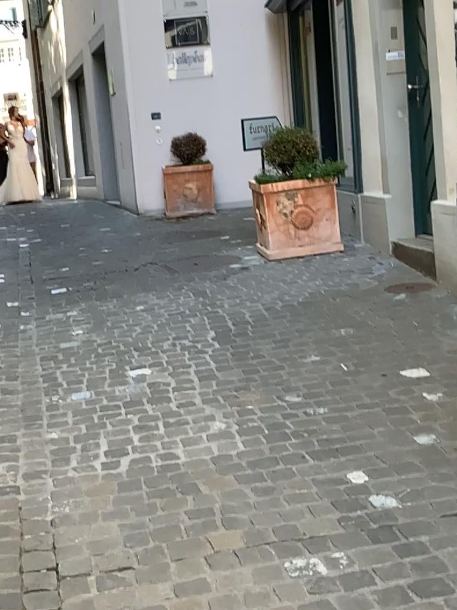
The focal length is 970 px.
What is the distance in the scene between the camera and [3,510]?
3.21 m

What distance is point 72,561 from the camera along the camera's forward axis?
2.85m

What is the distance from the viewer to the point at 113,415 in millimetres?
4044

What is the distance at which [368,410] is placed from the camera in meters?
3.86

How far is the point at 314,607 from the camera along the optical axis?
2.51 metres

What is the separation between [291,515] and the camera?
3.02 metres

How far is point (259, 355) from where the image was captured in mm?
4707

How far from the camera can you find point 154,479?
3.38 meters

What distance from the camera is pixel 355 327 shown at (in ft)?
16.6
